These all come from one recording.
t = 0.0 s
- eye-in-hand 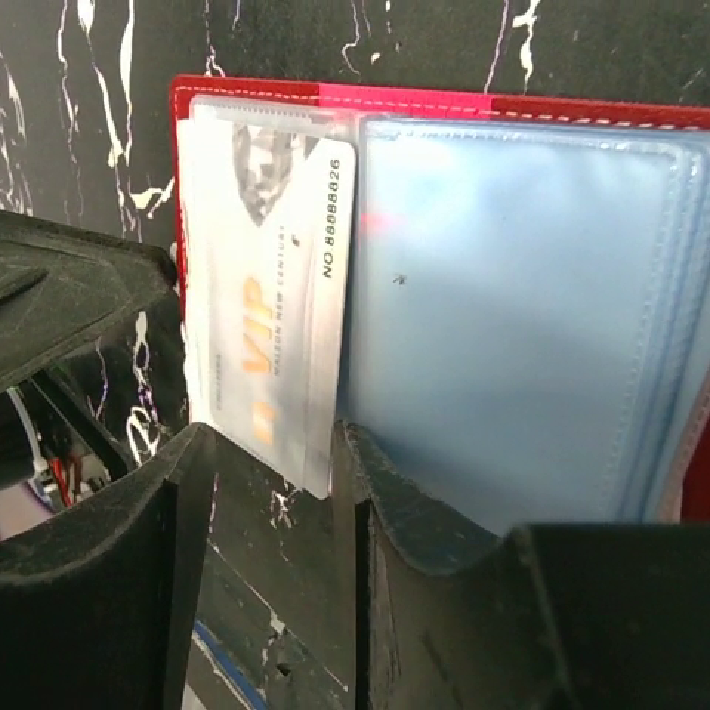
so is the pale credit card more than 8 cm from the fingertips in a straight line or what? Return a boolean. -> False
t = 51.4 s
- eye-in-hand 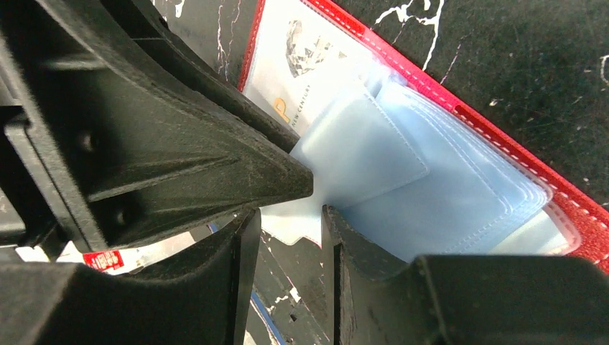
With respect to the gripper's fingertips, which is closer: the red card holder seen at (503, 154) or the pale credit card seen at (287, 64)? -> pale credit card
